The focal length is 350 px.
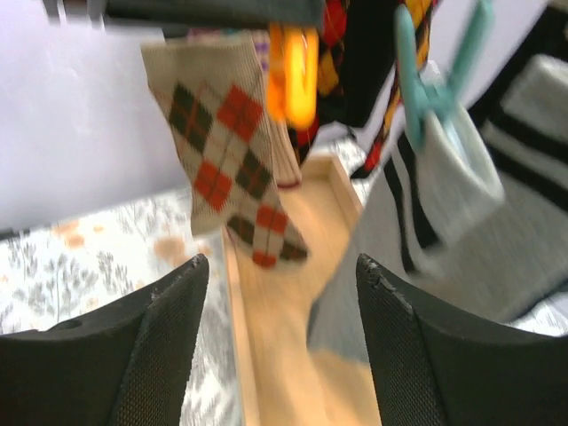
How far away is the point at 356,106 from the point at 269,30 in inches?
15.90

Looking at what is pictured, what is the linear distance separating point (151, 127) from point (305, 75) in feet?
1.641

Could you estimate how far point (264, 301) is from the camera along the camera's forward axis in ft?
1.607

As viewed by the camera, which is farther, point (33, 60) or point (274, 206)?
point (33, 60)

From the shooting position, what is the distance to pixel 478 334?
6.7cm

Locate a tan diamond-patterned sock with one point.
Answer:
[235, 152]

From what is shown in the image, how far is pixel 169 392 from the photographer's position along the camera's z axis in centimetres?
9.9

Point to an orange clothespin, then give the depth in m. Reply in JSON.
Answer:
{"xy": [293, 71], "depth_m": 0.139}

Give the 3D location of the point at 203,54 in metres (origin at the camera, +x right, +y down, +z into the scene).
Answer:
(-0.049, -0.099, 0.210)

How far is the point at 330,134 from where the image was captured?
808mm

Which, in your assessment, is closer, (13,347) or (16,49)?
(13,347)

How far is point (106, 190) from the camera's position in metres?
0.607

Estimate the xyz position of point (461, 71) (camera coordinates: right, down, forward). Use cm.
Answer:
(6.6, -5.4, 12.8)

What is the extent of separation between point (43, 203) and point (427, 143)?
0.620 metres

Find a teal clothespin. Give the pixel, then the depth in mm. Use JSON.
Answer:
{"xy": [409, 73], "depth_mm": 134}

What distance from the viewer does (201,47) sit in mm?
207

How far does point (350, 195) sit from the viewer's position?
0.602 m

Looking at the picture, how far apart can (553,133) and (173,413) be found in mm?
186

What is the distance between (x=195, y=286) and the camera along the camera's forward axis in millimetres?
126

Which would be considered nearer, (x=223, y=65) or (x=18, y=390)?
(x=18, y=390)
